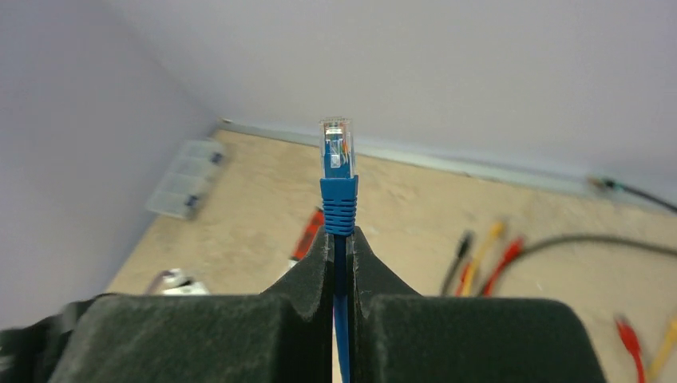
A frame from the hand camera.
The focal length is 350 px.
The point at [652, 200] and the point at [117, 157] differ in depth, and the closer of them is the point at [652, 200].
The distance separating the point at [21, 29] and the point at [117, 157] is roughly 28 centimetres.
Between the point at [55, 348] and the point at [21, 29], the nearer to the camera turns out to be the point at [55, 348].
Of the pair the point at [382, 129] and the point at [314, 27], the one farther out is the point at [382, 129].
Seen from the camera, the point at [561, 133] lies at a depth of 44 centimetres.
